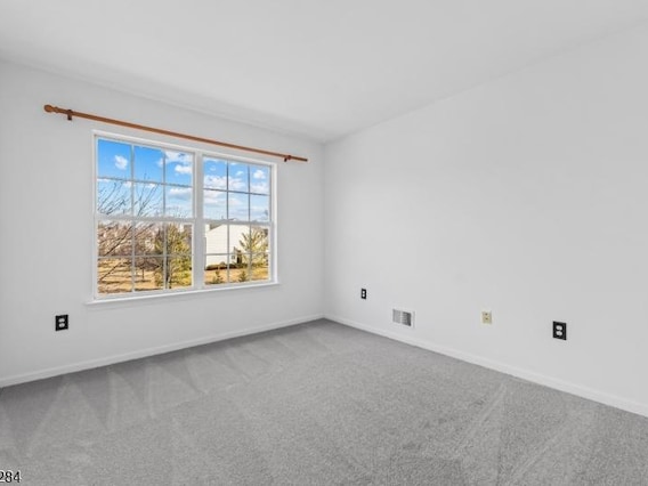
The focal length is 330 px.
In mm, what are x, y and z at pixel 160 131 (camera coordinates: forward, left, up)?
(3273, 1611, 1093)

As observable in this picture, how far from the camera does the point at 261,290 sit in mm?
4104

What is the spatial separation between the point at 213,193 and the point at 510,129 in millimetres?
3036

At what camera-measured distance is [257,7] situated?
6.66 feet

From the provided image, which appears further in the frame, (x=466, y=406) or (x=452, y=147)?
(x=452, y=147)

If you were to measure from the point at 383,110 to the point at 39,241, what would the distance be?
340cm

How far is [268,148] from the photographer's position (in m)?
4.14

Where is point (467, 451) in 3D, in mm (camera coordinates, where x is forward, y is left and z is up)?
(1770, -764, -1111)

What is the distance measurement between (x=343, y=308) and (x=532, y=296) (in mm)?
2315

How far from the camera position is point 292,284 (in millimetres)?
4407

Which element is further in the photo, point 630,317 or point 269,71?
point 269,71

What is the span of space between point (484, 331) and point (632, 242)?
4.18 ft

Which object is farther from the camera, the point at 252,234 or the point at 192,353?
the point at 252,234

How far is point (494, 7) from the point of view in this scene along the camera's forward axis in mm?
2020

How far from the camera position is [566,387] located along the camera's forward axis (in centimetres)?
246

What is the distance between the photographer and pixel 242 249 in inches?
161

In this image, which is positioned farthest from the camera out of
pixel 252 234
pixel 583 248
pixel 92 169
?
pixel 252 234

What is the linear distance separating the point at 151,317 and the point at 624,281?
3.90 meters

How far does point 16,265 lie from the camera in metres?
2.63

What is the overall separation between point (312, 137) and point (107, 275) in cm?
288

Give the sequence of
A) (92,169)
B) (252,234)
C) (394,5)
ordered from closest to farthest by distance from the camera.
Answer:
(394,5) → (92,169) → (252,234)

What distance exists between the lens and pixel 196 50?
2.48m

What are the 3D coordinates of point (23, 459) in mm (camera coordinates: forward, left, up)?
(1705, 1539, -1107)
